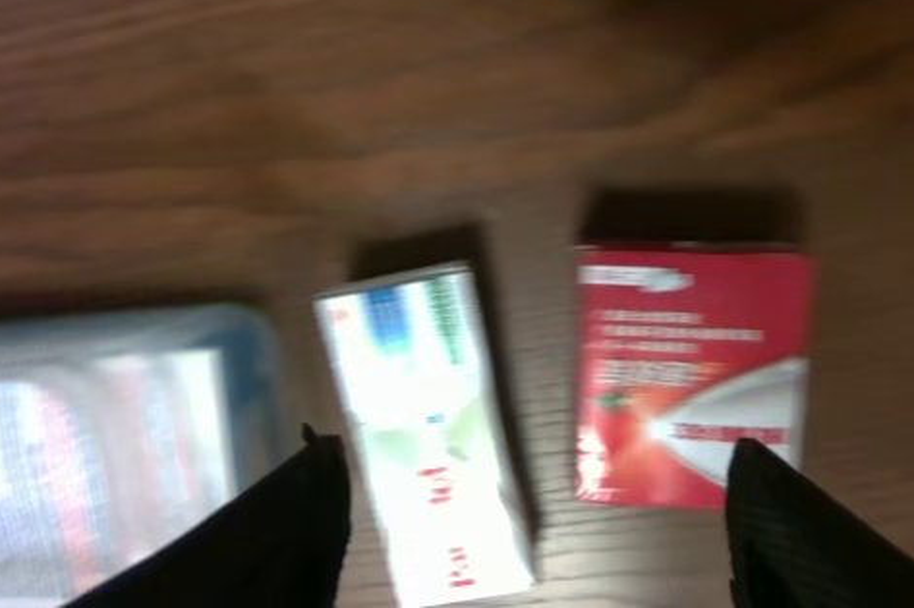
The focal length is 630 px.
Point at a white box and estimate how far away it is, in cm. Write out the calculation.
Location: (424, 425)
Endpoints: (359, 453), (499, 424)
Size in pixels = √((499 - 359)² + (453 - 424)²) = 143 px
Real size ≈ 5.1 cm
Depth = focal length · real size / size in pixels = 630 · 5.1 / 143 = 22.5 cm
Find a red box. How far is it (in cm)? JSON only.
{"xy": [692, 371], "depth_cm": 19.8}
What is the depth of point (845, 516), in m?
0.070
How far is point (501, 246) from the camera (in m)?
0.228
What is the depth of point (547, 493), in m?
0.242
